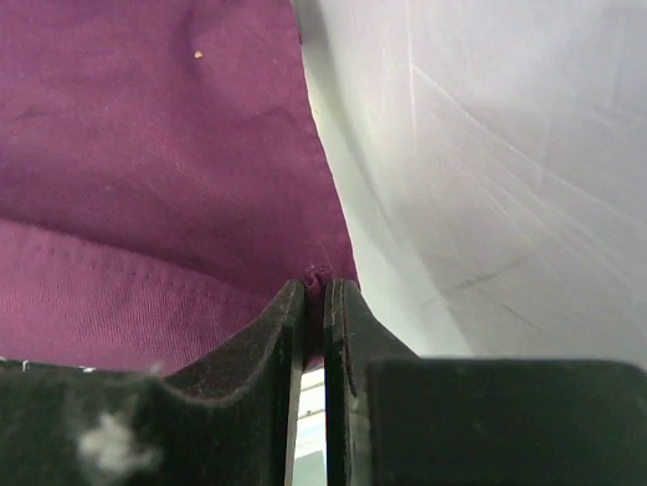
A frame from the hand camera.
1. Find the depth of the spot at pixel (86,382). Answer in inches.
1.3 in
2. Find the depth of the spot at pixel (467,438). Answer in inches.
1.2 in
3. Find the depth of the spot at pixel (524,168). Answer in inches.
5.3 in
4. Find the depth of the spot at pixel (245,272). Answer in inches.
6.5 in
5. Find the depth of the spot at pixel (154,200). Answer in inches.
6.8 in
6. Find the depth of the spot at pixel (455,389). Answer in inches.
1.3 in
